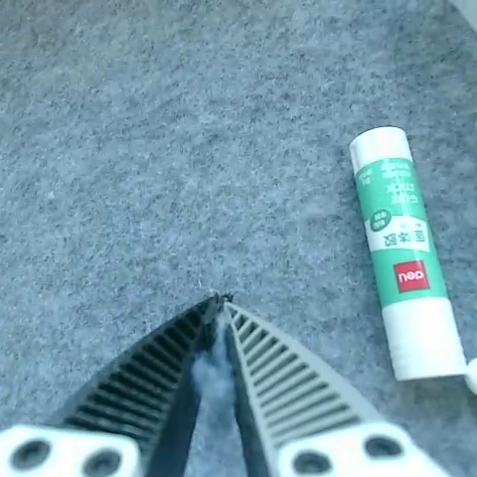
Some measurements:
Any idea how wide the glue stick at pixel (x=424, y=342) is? 1.8cm
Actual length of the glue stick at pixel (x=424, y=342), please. 7.9cm
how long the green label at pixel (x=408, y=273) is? 4.5cm
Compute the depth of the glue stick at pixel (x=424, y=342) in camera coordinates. 12.7cm
